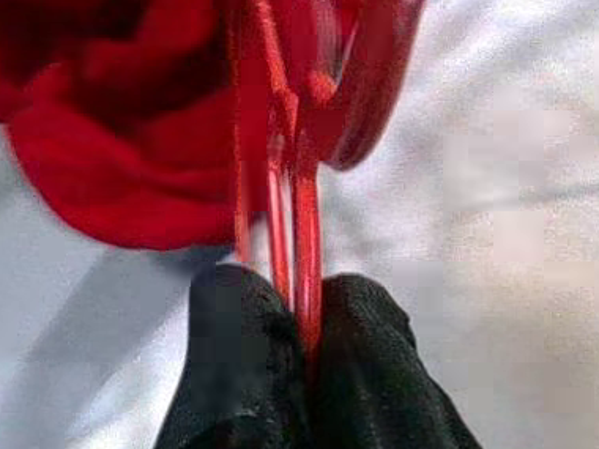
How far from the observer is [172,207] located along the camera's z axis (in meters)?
0.22

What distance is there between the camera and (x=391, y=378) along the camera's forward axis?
0.07 meters

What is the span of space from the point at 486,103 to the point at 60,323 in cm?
22.5

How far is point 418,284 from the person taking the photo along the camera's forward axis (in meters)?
0.18

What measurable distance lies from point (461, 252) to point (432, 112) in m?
0.05

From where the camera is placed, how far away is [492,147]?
7.67 inches

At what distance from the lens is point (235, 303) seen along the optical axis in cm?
7.8

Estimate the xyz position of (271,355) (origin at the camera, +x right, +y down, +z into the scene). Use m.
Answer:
(-0.003, 0.015, 0.071)

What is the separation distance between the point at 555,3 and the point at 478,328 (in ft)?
0.39

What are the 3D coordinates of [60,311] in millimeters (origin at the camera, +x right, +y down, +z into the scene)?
(-122, 45, 319)

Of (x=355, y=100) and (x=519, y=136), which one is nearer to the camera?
(x=355, y=100)

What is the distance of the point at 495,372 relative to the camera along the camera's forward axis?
158mm

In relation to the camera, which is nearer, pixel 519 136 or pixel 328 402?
pixel 328 402

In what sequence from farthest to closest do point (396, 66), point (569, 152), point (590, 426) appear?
point (569, 152)
point (590, 426)
point (396, 66)

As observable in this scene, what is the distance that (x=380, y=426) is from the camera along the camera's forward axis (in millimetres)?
64

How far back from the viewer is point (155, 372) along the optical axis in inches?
7.04

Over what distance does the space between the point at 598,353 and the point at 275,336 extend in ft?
0.36

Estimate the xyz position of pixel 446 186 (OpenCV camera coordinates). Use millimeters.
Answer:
(43, -11, 192)

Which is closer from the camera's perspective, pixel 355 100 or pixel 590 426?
pixel 355 100

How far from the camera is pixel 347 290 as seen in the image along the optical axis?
8.5cm

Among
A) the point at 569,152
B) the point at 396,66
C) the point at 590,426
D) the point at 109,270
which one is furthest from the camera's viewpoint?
the point at 109,270
